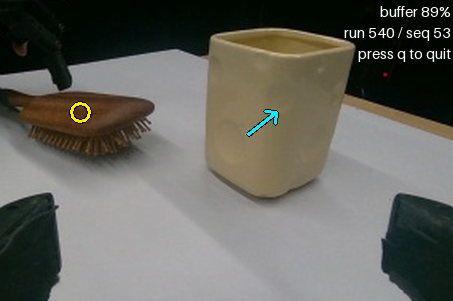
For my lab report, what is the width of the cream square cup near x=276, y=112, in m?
0.097 m

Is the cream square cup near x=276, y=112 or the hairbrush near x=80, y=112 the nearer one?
The cream square cup

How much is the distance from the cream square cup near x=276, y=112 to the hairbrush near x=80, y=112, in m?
0.170 m

